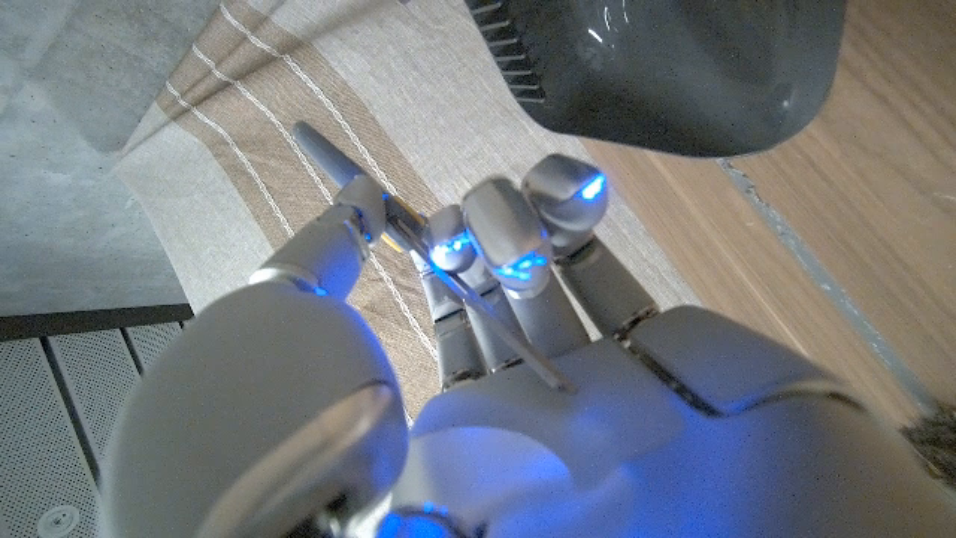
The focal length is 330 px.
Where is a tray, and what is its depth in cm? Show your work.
Location: (674, 75)
Endpoints: (504, 79), (832, 79)
Size in pixels = 832 - 504 = 328 px
True size ≈ 20.5 cm
Depth = focal length × true size / size in pixels = 330 × 20.5 / 328 = 20.6 cm
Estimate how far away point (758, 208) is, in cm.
24.6
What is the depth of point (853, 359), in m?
0.254
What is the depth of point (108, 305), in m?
1.250
